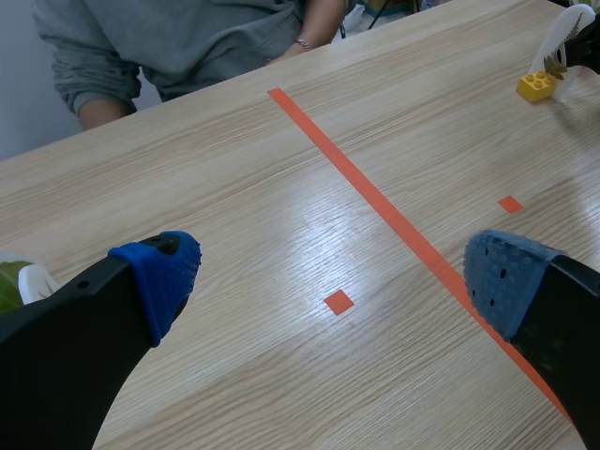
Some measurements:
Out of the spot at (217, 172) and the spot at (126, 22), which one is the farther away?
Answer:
The spot at (126, 22)
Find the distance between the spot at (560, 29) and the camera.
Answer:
44.1 centimeters
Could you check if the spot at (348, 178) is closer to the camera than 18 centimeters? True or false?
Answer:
False
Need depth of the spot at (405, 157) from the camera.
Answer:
44.0 centimeters
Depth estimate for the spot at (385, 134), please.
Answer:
46.5 centimeters
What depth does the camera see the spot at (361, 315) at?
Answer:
32.7 centimeters
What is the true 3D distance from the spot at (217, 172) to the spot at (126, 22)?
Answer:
35.4 centimeters
